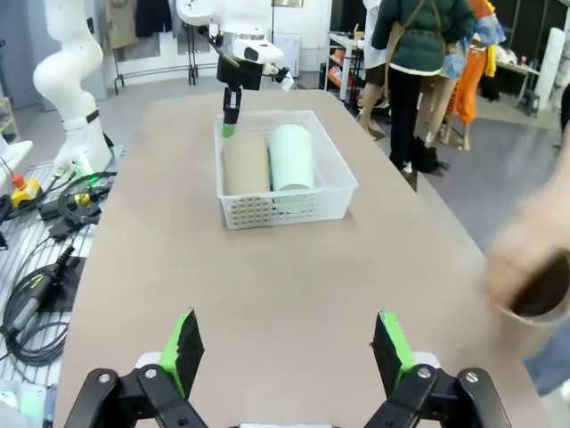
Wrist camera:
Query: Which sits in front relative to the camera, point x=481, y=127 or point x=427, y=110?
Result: point x=427, y=110
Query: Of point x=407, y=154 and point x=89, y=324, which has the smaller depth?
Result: point x=89, y=324
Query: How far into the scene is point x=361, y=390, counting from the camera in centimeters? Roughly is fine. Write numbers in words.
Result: thirty-two centimetres
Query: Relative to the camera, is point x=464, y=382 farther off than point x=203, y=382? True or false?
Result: false
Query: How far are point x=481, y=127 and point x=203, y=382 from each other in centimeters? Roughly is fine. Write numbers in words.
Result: three hundred eighty-two centimetres
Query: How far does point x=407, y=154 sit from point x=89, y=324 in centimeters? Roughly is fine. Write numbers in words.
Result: two hundred twenty-one centimetres
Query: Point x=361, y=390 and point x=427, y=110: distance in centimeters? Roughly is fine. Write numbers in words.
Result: two hundred twenty-eight centimetres
